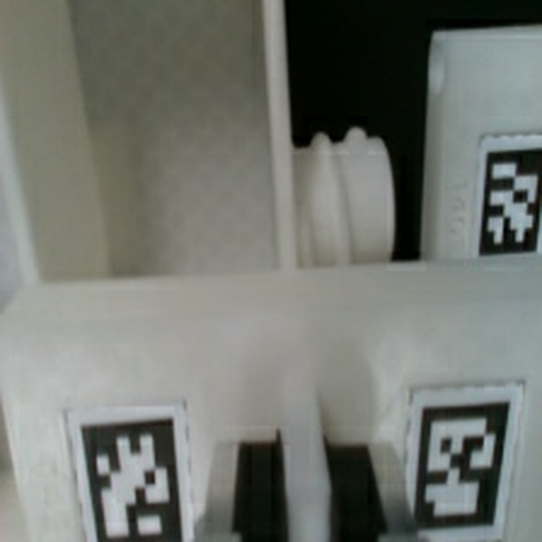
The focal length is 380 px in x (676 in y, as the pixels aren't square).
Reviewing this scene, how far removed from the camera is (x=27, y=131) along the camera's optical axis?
9.0cm

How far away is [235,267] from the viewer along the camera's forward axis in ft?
0.447

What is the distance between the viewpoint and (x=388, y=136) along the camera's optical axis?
0.130 m

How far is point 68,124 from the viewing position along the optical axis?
0.363ft

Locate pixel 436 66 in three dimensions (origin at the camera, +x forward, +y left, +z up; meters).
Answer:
(0.119, -0.050, 0.035)

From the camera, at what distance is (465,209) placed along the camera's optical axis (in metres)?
0.124

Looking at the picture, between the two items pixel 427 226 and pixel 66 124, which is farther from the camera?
pixel 427 226

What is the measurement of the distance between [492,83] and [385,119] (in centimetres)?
3.1

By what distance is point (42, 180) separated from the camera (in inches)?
3.73

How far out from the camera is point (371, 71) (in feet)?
0.410

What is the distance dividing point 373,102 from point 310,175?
4.5 centimetres

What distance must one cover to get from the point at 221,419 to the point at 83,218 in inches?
2.71

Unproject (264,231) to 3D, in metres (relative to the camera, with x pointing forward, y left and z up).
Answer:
(0.134, 0.003, 0.007)

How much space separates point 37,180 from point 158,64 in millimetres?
42

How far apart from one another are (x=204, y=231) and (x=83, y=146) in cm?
4.0

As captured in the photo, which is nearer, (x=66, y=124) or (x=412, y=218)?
(x=66, y=124)

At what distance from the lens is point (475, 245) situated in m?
0.126

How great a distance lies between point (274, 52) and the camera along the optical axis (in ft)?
0.257

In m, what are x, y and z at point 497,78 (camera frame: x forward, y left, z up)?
(0.116, -0.067, 0.032)
